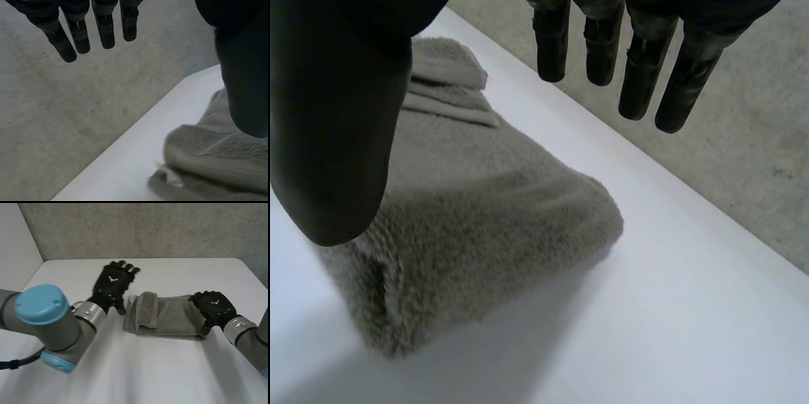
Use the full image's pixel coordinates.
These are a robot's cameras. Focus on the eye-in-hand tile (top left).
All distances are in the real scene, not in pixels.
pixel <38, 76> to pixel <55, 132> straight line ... 20cm
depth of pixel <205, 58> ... 106cm
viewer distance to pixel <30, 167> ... 51cm
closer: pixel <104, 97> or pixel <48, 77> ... pixel <48, 77>
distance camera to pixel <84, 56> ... 66cm
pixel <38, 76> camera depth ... 56cm
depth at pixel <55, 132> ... 56cm
